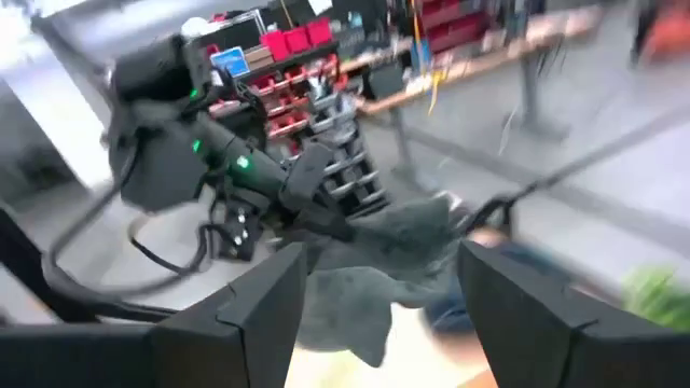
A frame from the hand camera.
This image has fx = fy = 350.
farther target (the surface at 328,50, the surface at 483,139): the surface at 483,139
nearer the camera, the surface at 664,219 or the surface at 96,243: the surface at 664,219
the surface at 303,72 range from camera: 2.10 m
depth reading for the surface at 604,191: 2.02 m
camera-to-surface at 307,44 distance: 2.08 m
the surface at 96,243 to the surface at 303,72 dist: 3.29 m
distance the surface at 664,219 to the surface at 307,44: 2.10 m
